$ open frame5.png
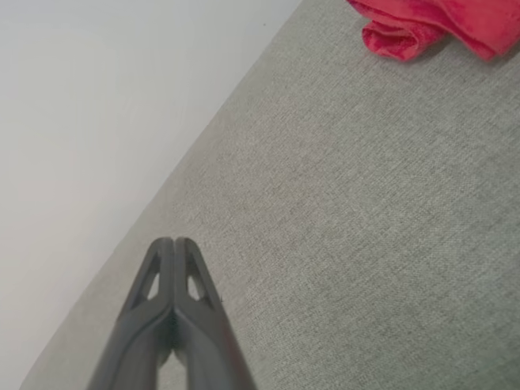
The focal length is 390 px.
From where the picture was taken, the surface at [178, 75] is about 54 cm away.
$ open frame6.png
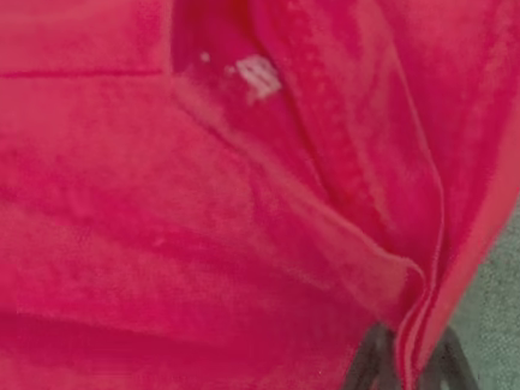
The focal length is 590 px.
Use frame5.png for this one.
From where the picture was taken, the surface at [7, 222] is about 52 cm away.
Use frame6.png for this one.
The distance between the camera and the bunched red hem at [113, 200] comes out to 14 cm.
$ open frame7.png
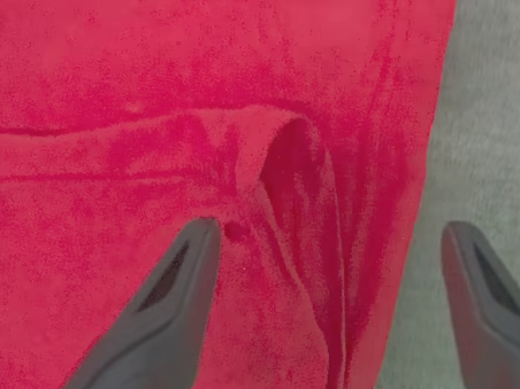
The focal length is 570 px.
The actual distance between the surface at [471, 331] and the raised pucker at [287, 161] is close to 7 cm.
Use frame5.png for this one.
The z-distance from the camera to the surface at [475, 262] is 15 cm.
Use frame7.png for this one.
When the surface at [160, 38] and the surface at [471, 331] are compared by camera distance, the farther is the surface at [160, 38].
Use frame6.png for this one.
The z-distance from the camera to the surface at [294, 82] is 13 cm.
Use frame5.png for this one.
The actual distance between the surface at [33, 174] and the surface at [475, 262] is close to 53 cm.
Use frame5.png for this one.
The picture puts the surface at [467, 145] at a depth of 17 cm.
